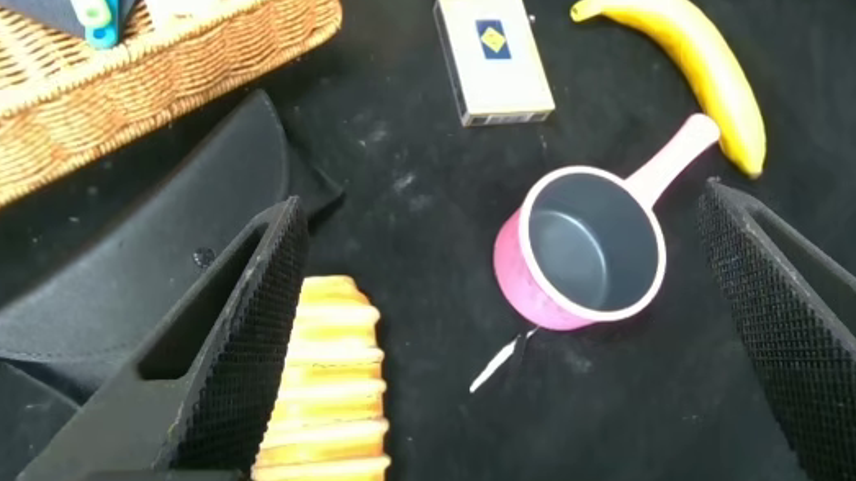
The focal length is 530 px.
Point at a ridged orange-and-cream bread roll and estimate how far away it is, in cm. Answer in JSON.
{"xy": [318, 472], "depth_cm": 22.2}
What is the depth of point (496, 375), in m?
0.298
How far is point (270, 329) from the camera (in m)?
0.099
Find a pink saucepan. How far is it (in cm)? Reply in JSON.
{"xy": [580, 246], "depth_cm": 33.9}
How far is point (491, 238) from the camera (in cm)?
32.6
